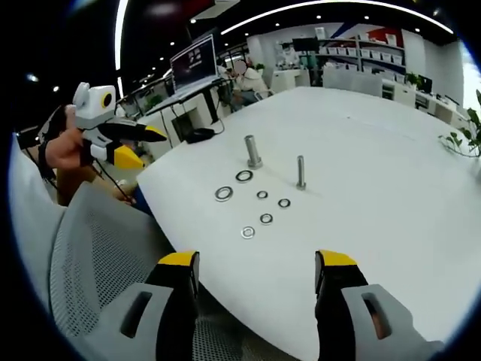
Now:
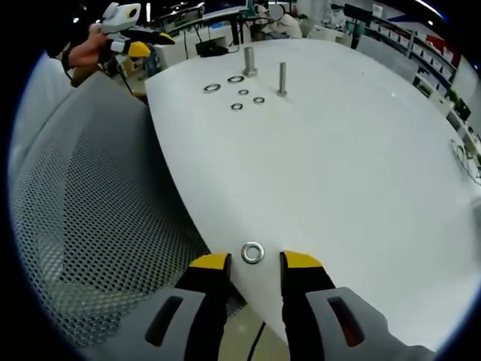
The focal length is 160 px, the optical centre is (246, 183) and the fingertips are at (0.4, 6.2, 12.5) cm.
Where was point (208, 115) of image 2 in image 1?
[239, 236]
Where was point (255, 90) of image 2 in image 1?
[271, 188]
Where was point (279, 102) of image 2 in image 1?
[304, 199]
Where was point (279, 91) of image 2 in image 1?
[299, 184]
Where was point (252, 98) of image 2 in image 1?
[275, 202]
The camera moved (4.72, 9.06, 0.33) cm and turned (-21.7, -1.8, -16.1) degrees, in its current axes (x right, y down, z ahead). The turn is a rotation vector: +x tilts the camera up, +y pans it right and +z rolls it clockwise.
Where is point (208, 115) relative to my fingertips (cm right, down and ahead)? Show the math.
In image 1: (239, 236)
Lens distortion: too large to triangulate
Depth by eye ≈ 22.5 cm
Right of the camera ≈ -5.8 cm
Down from the camera ≈ -10.4 cm
From the fingertips = (right, down, depth) - fingertips = (-5.8, -10.4, 22.5) - (0.4, 6.2, 12.5) = (-6.2, -16.6, 10.0) cm
If I closed now, would that point be between the fingertips? no
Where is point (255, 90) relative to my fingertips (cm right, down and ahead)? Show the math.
In image 1: (271, 188)
Lens distortion: too large to triangulate
Depth by eye ≈ 25.2 cm
Right of the camera ≈ 1.6 cm
Down from the camera ≈ -16.6 cm
From the fingertips = (right, down, depth) - fingertips = (1.6, -16.6, 25.2) - (0.4, 6.2, 12.5) = (1.2, -22.8, 12.7) cm
If I closed now, would that point be between the fingertips? no
